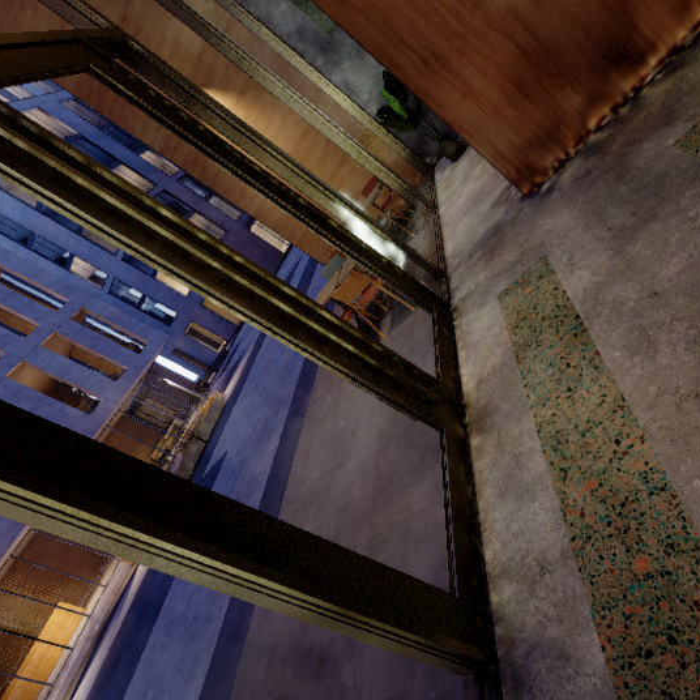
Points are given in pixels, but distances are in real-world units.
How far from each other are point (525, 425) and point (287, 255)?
35.1 m

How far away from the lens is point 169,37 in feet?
22.2

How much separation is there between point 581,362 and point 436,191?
4987mm

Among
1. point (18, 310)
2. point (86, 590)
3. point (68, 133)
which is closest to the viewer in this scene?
point (18, 310)

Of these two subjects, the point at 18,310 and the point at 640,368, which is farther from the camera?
the point at 18,310

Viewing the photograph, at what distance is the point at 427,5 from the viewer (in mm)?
3040

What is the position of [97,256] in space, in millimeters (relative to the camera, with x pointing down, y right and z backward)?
(-7575, -20117, -34373)

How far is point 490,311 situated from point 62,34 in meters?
3.65

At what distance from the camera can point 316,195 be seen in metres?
4.03

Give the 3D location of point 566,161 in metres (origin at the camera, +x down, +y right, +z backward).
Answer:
(-1.70, 1.95, -3.59)

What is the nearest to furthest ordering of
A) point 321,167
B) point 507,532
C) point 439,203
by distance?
point 507,532, point 439,203, point 321,167

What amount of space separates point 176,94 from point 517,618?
445 centimetres

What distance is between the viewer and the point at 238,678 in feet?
12.6

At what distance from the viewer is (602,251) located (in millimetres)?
2611

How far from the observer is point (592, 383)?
2.18 meters

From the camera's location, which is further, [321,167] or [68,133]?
[68,133]

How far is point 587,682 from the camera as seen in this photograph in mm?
1549

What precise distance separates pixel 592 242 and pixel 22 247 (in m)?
43.0

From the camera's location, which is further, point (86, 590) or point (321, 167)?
point (86, 590)

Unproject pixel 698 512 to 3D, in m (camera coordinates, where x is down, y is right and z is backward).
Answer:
(0.60, 1.29, -1.50)

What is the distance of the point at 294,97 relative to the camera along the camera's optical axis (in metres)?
5.27

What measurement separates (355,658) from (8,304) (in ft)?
74.9

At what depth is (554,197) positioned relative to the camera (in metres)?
3.44
